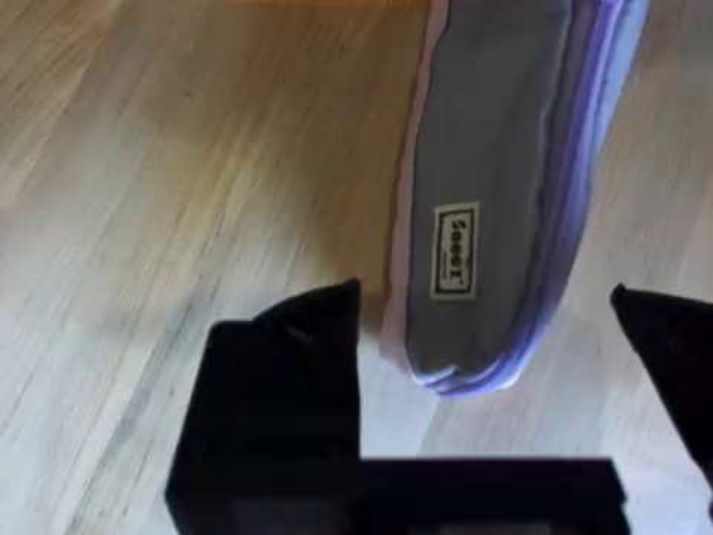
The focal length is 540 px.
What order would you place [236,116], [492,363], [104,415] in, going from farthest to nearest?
1. [236,116]
2. [104,415]
3. [492,363]

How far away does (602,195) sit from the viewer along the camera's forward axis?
0.28 meters

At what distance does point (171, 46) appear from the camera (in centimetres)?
28.0

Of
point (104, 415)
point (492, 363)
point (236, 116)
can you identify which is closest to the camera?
point (492, 363)

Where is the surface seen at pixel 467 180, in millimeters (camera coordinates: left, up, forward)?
(-45, 35, 218)

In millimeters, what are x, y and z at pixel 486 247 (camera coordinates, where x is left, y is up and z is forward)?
(-49, 7, 202)

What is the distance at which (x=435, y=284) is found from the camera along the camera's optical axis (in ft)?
0.73

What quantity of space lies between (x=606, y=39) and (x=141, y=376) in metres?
0.23

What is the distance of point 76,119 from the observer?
272 millimetres

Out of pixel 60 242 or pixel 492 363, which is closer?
pixel 492 363

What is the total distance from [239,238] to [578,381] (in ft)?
0.60

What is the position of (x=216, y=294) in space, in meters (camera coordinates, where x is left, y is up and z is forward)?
(0.068, -0.013, 0.265)

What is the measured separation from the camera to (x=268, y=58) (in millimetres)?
282

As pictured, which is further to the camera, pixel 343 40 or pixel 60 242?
pixel 343 40

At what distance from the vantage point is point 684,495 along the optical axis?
0.27 metres

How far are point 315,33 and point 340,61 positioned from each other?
20mm

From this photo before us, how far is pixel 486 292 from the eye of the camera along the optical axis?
19.9 cm

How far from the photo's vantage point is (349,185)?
0.905ft

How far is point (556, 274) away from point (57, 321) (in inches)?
8.84

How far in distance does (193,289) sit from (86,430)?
0.08 m

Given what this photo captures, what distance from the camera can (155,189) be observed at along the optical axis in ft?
0.89

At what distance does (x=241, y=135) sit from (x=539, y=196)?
0.16 metres

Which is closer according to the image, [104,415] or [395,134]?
[104,415]
